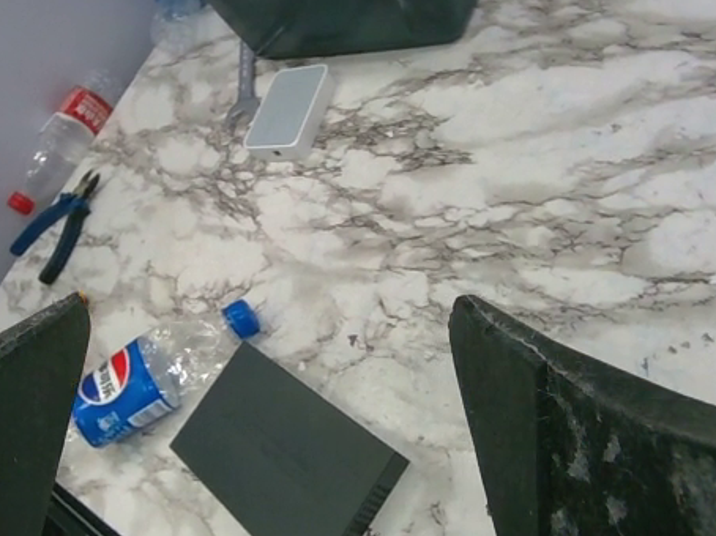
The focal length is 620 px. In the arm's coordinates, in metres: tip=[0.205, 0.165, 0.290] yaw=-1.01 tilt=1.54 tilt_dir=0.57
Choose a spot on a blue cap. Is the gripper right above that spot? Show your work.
Blue cap: at (242, 317)
Going straight down, the gripper lands at: (538, 534)
Gap right in the picture ≈ -0.184 m
Gap up in the picture ≈ 0.179 m
Picture right, in the arm's axes = (cos(yaw), sin(yaw)) = (cos(-1.01), sin(-1.01)) = (0.532, -0.847)
Picture up, in the arm's axes = (-sin(yaw), cos(yaw)) = (0.847, 0.532)
Move = gap right · picture right + gap up · picture up = -0.184 · (0.532, -0.847) + 0.179 · (0.847, 0.532) = (0.054, 0.251) m
Goal = tip + move = (0.205, 0.165) + (0.054, 0.251) = (0.259, 0.416) m
Length of the move = √(0.054² + 0.251²) = 0.257 m
Lined up (within 0.02 m)? 0.257 ≥ 0.02, so no
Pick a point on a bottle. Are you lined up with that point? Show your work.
Bottle: at (171, 361)
Going straight down, the gripper lands at: (538, 534)
Gap right in the picture ≈ -0.263 m
Gap up in the picture ≈ 0.165 m
Picture right, in the arm's axes = (cos(yaw), sin(yaw)) = (cos(-1.01), sin(-1.01)) = (0.532, -0.847)
Picture up, in the arm's axes = (-sin(yaw), cos(yaw)) = (0.847, 0.532)
Move = gap right · picture right + gap up · picture up = -0.263 · (0.532, -0.847) + 0.165 · (0.847, 0.532) = (0.000, 0.311) m
Goal = tip + move = (0.205, 0.165) + (0.000, 0.311) = (0.205, 0.476) m
Length of the move = √(0.000² + 0.311²) = 0.311 m
Lined up (within 0.02 m)? 0.311 ≥ 0.02, so no
